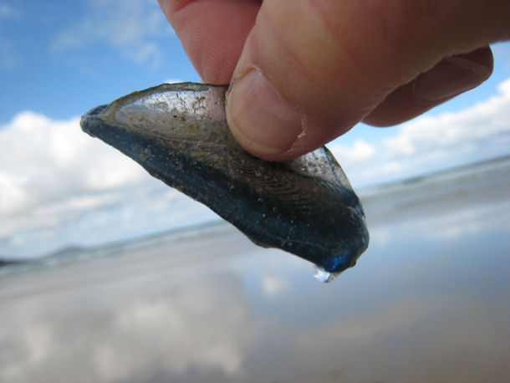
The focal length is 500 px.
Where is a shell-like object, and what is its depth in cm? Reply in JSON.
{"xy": [234, 173], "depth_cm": 8.9}
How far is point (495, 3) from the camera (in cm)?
7.1
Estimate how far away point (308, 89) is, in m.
0.082
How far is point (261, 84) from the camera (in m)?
0.090
